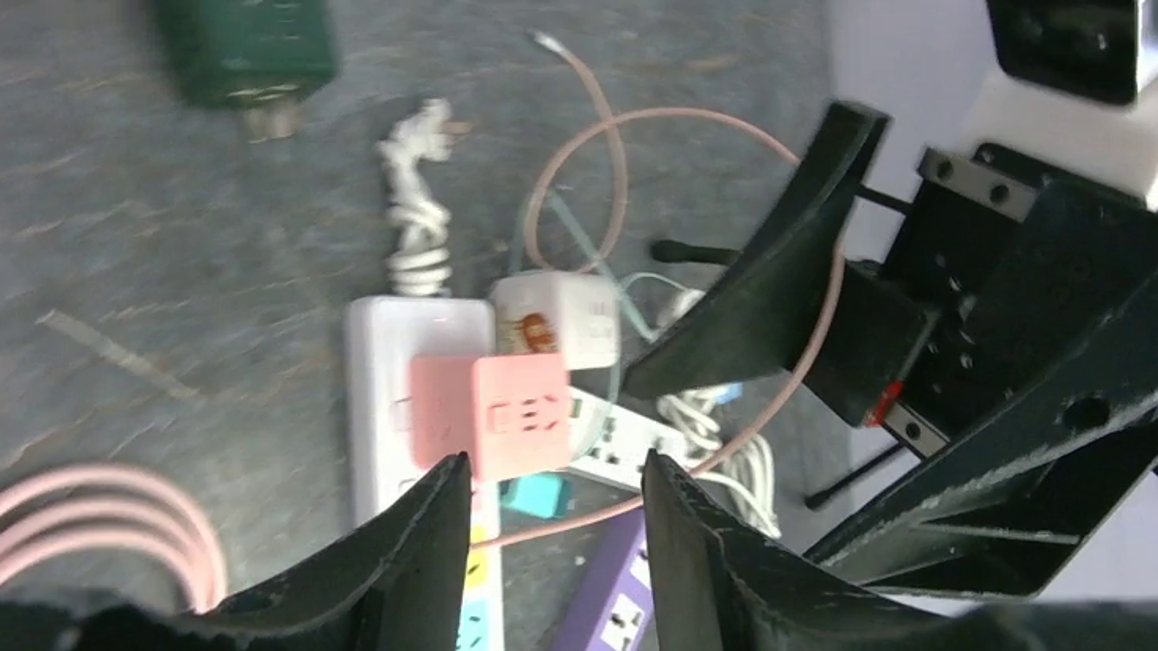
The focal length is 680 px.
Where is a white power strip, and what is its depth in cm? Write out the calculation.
Position in the image: (636, 433)
Edges: (607, 482), (635, 412)
Apparent size = sqrt((635 - 607)^2 + (482 - 412)^2) = 75 px
True size: about 5.2 cm
Distance = focal length * true size / apparent size = 680 * 5.2 / 75 = 47.1 cm
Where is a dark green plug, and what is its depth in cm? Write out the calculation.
Position in the image: (252, 55)
Edges: (173, 69), (335, 69)
Apparent size = 335 - 173 = 162 px
True size: about 6.8 cm
Distance = focal length * true size / apparent size = 680 * 6.8 / 162 = 28.5 cm
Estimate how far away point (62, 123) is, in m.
0.274
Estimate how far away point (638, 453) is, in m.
0.473
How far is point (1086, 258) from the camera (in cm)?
17.7
